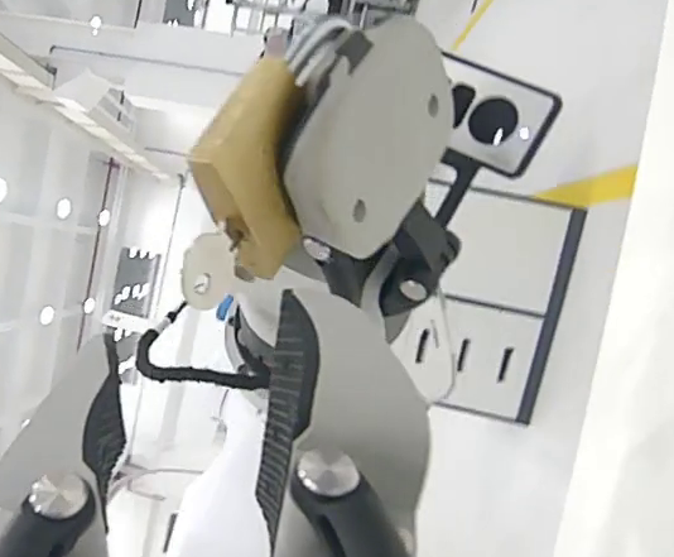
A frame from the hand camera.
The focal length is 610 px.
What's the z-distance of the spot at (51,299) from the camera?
648 centimeters
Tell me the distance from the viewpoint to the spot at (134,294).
736 centimeters
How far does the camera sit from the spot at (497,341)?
212 centimeters
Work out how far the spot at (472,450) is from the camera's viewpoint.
257 centimeters
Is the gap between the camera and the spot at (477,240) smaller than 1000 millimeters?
Nope
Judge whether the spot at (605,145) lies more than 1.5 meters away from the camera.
Yep
